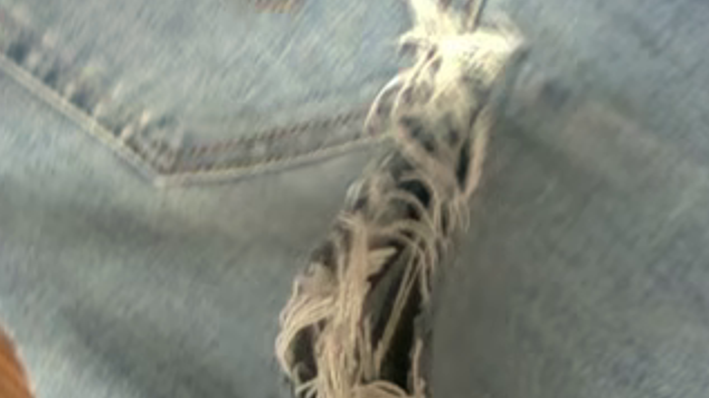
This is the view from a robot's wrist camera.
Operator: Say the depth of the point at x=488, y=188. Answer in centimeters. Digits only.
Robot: 17.5
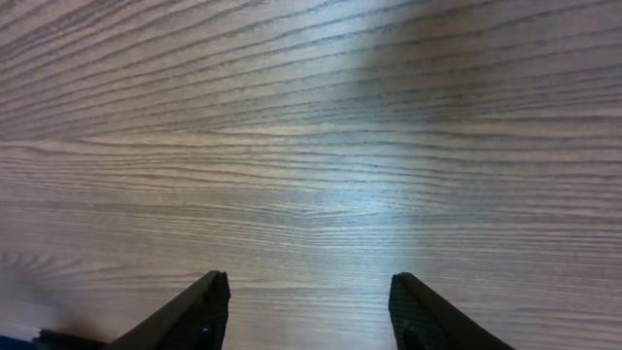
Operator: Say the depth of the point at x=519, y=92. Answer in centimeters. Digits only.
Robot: 16.9
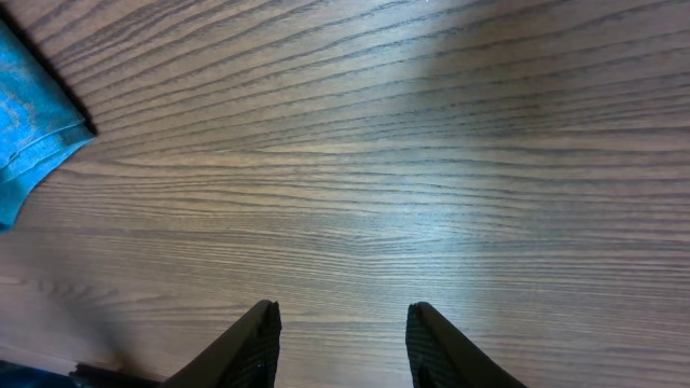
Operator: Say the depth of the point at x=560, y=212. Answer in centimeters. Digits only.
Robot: 19.9
